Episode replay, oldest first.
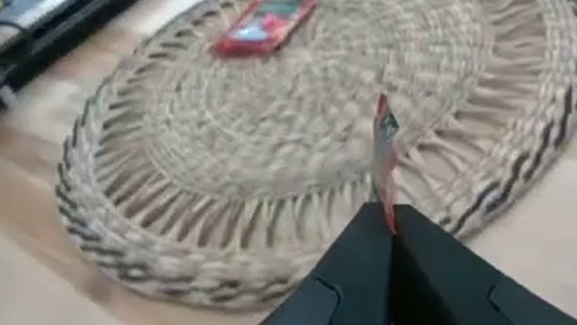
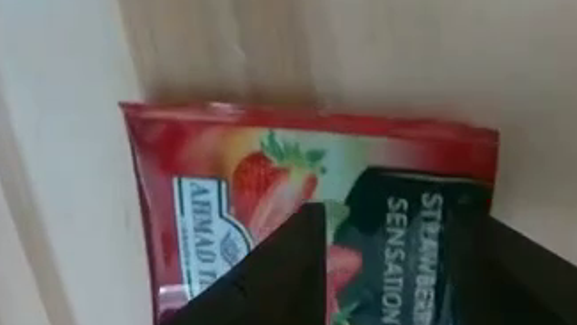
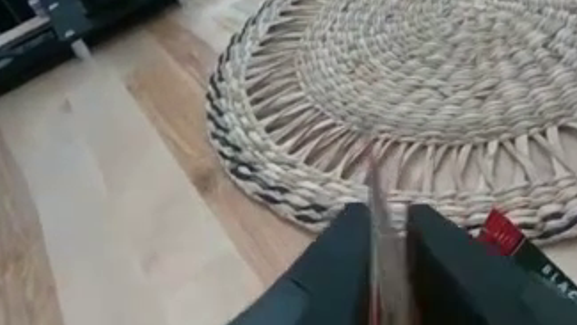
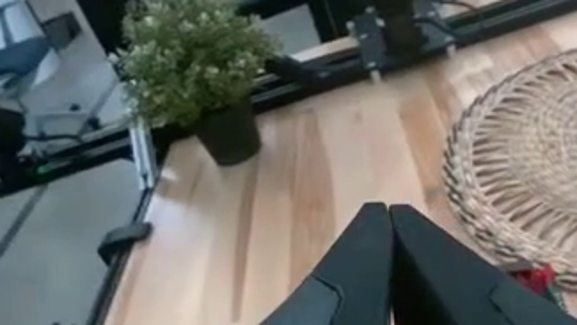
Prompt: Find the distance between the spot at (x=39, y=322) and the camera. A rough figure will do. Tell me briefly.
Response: About 193 centimetres from the camera.

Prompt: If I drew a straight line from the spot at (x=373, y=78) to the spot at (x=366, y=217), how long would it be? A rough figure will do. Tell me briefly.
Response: I get 67 centimetres.

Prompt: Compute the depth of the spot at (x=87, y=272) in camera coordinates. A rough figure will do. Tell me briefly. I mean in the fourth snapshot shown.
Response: That's 206 centimetres.

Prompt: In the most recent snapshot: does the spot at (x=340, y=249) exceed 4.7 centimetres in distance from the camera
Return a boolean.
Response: True

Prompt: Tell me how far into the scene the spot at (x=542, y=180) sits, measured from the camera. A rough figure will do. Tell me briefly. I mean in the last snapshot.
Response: I'd estimate 48 centimetres.

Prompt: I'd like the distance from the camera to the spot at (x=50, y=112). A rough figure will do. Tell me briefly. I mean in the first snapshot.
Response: About 47 centimetres from the camera.

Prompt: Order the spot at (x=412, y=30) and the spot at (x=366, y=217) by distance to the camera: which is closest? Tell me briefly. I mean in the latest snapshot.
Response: The spot at (x=366, y=217) is closer to the camera.

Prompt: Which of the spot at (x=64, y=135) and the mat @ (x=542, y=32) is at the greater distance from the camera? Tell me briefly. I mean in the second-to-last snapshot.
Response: The spot at (x=64, y=135) is more distant.

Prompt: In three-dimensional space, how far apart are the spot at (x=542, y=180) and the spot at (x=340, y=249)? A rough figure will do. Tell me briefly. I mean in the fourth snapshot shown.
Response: Estimated: 45 centimetres.

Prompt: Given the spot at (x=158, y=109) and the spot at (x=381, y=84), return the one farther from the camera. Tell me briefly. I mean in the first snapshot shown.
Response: The spot at (x=158, y=109) is the farther one.

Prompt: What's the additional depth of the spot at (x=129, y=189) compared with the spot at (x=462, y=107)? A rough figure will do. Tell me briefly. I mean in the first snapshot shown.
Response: Around 5 centimetres deeper.

